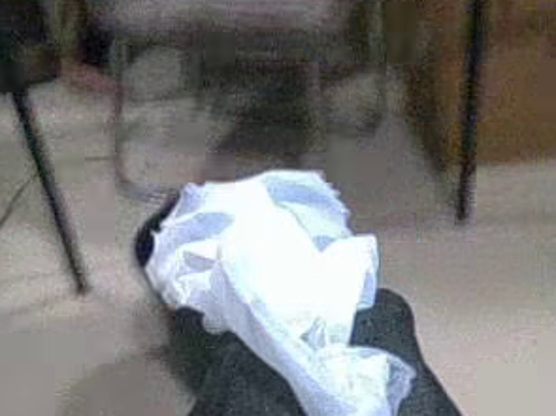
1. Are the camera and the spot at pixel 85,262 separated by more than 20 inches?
Yes
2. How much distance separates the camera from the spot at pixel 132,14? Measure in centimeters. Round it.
I'd estimate 132 centimeters.
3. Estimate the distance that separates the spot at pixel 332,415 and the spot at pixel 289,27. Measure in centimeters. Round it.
It's about 118 centimeters.
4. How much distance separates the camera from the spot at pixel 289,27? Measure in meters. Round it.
The depth is 1.21 meters.
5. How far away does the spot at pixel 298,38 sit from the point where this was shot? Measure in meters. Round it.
1.22 meters from the camera.
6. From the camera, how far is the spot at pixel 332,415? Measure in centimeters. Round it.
Depth: 7 centimeters.
